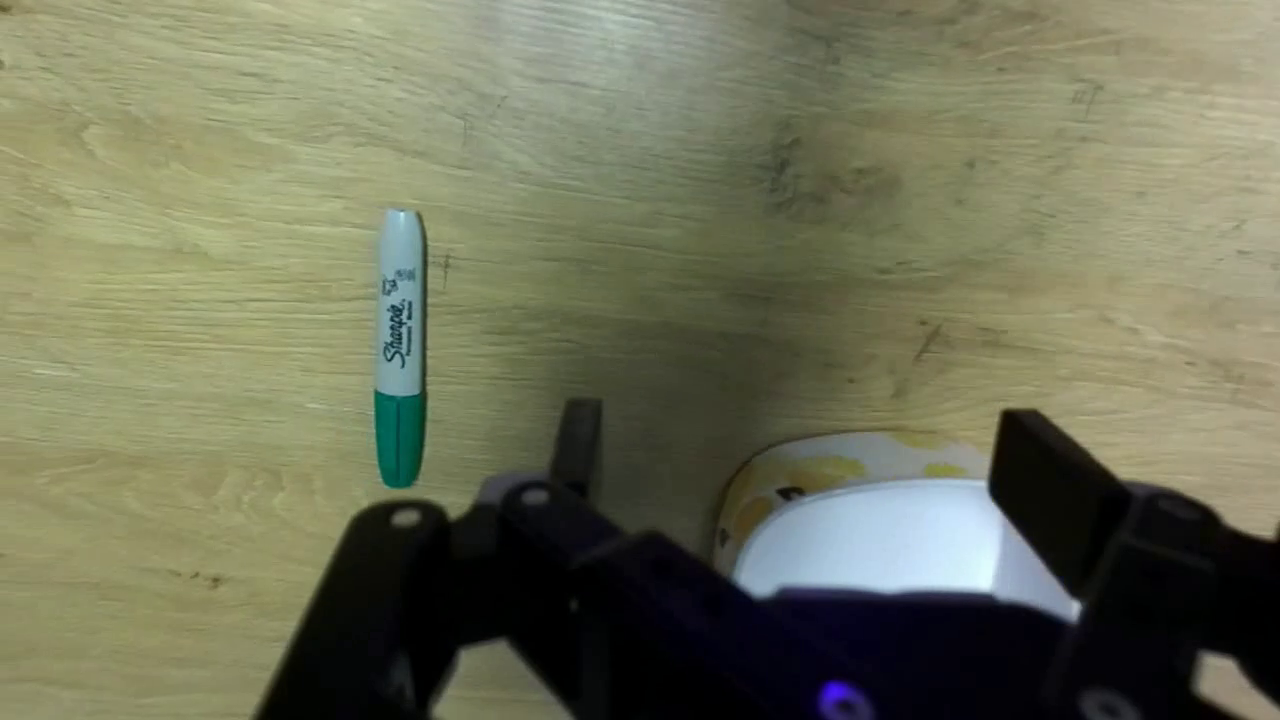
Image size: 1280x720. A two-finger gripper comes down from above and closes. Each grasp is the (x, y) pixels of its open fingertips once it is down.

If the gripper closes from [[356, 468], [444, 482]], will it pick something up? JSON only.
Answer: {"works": false, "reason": "slips"}

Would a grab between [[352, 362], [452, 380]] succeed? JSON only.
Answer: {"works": true}

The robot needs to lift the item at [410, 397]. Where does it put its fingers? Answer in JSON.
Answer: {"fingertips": [[355, 349], [450, 359]]}

